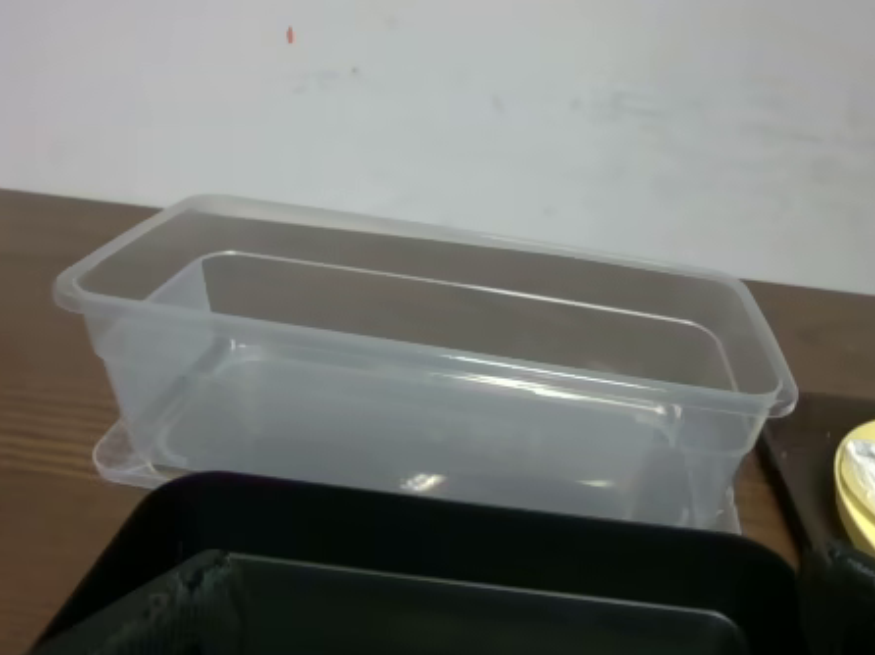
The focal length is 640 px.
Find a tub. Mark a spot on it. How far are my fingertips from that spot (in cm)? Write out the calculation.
Where the fingertips would meet: pixel (510, 579), depth ≈ 9.5 cm
Tub: pixel (434, 373), depth ≈ 25.9 cm
Forward = object depth - fingertip depth = 25.9 - 9.5 = 16.4 cm
Right of the fingertips ≈ -3.2 cm
Down from the fingertips ≈ -2.6 cm
Total distance = sqrt(forward^2 + right^2 + down^2) = sqrt(16.4^2 + (-3.2)^2 + (-2.6)^2) = 16.9 cm
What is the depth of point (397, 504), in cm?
26.9
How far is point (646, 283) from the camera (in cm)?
36.3
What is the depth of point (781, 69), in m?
0.522
